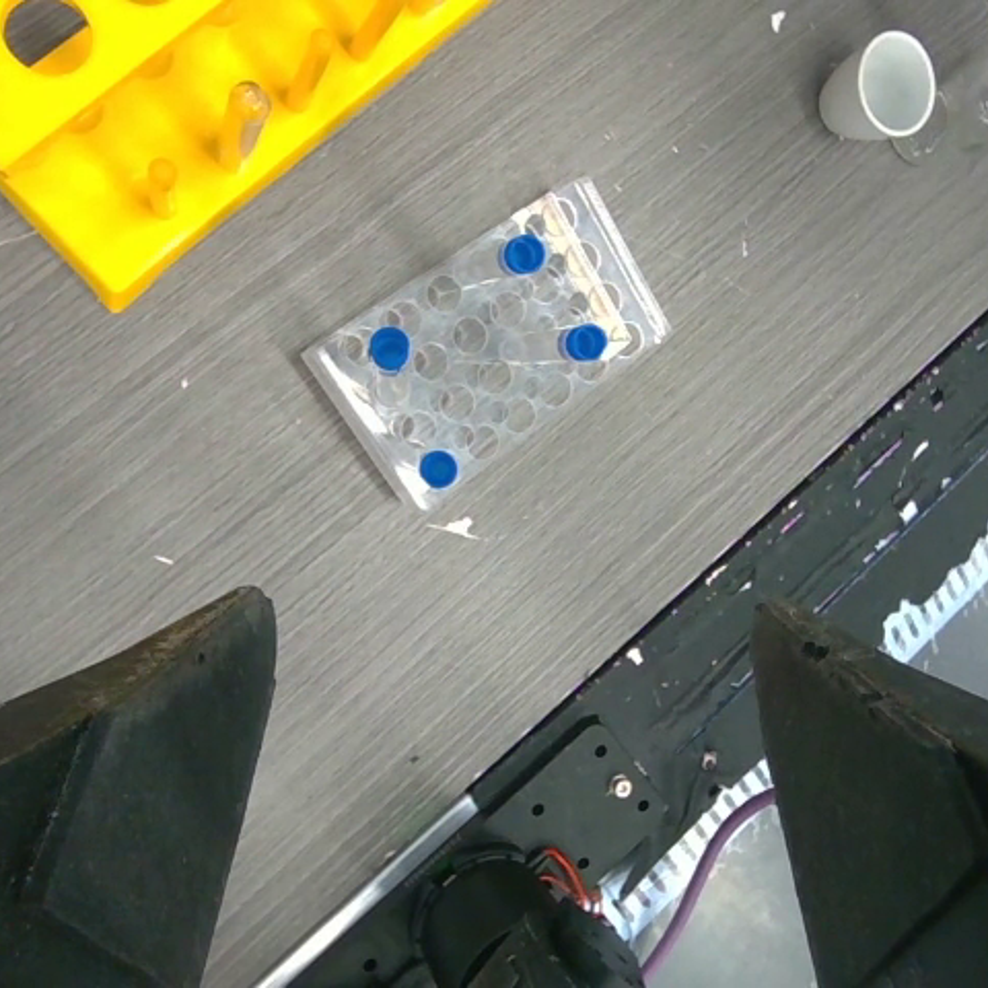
Determine the axial distance between the fingertips and the yellow tube rack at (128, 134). (Unit: centimetres) No need to be exact. Tell me briefly.
Answer: 22cm along the approach axis.
Sideways, where's the yellow tube rack compared to the fingertips? (Unit: centimetres) No need to be exact. Tell me briefly.
Answer: Maybe 14cm left.
